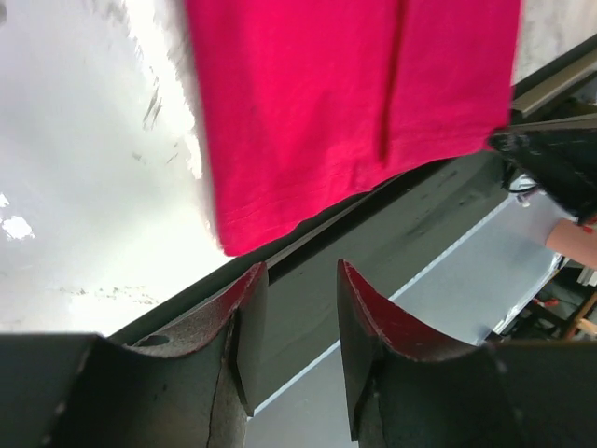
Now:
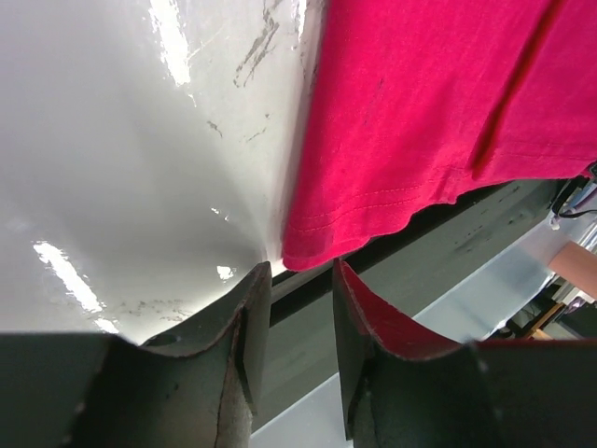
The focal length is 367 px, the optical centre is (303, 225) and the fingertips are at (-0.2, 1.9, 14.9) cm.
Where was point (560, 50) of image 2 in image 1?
[422, 56]
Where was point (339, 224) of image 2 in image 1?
[257, 216]
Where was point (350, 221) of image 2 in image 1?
[268, 213]
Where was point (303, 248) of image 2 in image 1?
[232, 237]
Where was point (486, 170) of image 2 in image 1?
[391, 159]
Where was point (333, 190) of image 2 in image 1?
[240, 191]
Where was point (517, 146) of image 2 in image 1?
[414, 135]
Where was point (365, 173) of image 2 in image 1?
[268, 174]
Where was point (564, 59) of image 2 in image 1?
[429, 61]
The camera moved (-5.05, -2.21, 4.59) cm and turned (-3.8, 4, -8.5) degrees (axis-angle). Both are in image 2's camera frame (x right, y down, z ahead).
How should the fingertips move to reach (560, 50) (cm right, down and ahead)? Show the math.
Same point in image 1: (422, 56)
Lens distortion: small
Without the rotation = (422, 56) rotated by (3.8, -4, 8.5) degrees = (423, 48)
Shift in x = 423 - 560 = -137 px
Pixels from centre = 423 - 303 = 120 px
Depth = (focal length · move right - pixels from centre · move ahead) / shift = (367 · (-5.05) - 120 · 4.59) / (-137) = (-1853.35 - 550.8) / (-137) = -2404.15 / (-137) = 17.5 cm
Right of the camera ≈ 12.4 cm
Down from the camera ≈ -8.5 cm
From the fingertips = (right, down, depth) - fingertips = (12.4, -8.5, 17.5) - (-0.2, 1.9, 14.9) = (12.6, -10.4, 2.6) cm
Is that point where the fingertips would close? no
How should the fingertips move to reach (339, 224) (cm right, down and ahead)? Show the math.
Same point in image 1: (257, 216)
Lens distortion: small
Without the rotation = (257, 216) rotated by (3.8, -4, 8.5) degrees = (234, 183)
Shift in x = 234 - 339 = -105 px
Pixels from centre = 234 - 303 = -69 px
Depth = (focal length · move right - pixels from centre · move ahead) / shift = (367 · (-5.05) - (-69) · 4.59) / (-105) = (-1853.35 - (-316.71)) / (-105) = -1536.64 / (-105) = 14.6 cm
Right of the camera = (x - centre x) · depth / focal length = (339 - 303) · 14.6 / 367 = 1.4 cm
Down from the camera = (y - centre y) · depth / focal length = (224 - 225) · 14.6 / 367 = 0.0 cm
From the fingertips = (right, down, depth) - fingertips = (1.4, 0.0, 14.6) - (-0.2, 1.9, 14.9) = (1.6, -1.9, -0.3) cm
Is that point where the fingertips would close? maybe
